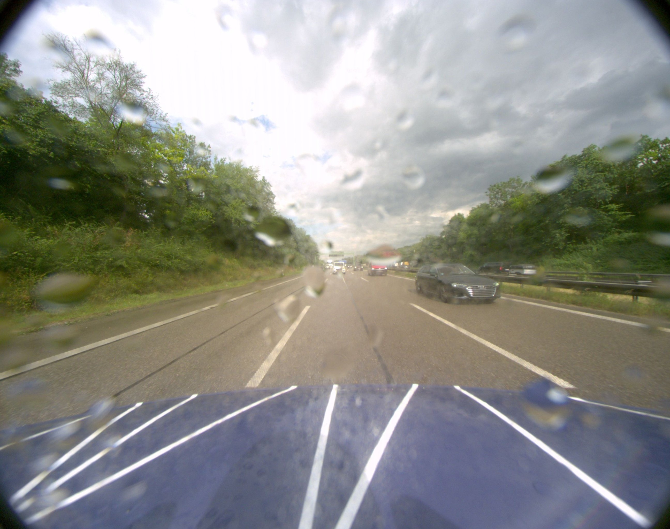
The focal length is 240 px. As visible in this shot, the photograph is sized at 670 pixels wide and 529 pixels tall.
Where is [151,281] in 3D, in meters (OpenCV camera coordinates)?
(-10.76, 0.83, 13.72)

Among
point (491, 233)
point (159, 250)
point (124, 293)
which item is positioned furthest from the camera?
point (491, 233)

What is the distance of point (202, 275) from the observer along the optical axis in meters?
19.7

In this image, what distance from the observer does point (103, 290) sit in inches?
450

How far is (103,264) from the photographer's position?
466 inches

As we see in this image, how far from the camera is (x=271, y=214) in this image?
141ft

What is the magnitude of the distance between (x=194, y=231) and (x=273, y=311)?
62.3 ft

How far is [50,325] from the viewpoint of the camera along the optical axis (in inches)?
298

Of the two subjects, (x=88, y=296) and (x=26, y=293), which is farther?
(x=88, y=296)

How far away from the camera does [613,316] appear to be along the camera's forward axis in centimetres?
627

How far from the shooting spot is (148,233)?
16706mm

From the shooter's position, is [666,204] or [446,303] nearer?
[446,303]

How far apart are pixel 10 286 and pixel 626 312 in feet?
64.0

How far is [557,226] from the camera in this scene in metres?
36.2

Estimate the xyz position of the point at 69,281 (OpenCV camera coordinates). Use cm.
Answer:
(-1200, 63, 1057)

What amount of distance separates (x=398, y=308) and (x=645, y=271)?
33818 millimetres

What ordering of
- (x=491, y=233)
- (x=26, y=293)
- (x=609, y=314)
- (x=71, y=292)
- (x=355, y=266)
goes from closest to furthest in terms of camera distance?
(x=609, y=314) → (x=26, y=293) → (x=71, y=292) → (x=355, y=266) → (x=491, y=233)

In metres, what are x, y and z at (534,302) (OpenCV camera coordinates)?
(7.40, 1.30, 8.78)

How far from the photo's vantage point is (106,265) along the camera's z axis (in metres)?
12.2

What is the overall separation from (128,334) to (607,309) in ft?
43.0

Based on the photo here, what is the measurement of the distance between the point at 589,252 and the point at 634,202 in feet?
47.3

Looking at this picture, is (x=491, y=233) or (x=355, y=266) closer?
(x=355, y=266)

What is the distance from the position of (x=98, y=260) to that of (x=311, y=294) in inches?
447
